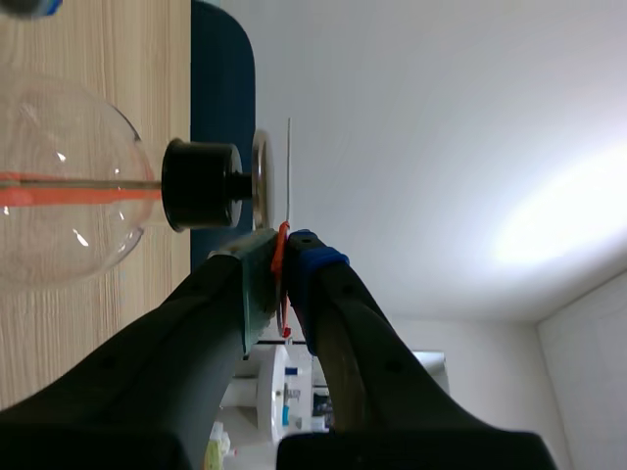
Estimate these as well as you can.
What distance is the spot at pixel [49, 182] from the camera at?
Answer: Somewhere near 13.7 centimetres.
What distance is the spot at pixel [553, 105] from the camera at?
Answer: Somewhere near 109.2 centimetres.
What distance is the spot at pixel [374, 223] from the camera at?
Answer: Somewhere near 161.7 centimetres.
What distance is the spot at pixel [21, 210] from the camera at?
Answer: Somewhere near 13.6 centimetres.
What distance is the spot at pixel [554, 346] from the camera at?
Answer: Somewhere near 234.4 centimetres.
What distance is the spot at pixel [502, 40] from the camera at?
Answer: Somewhere near 94.7 centimetres.
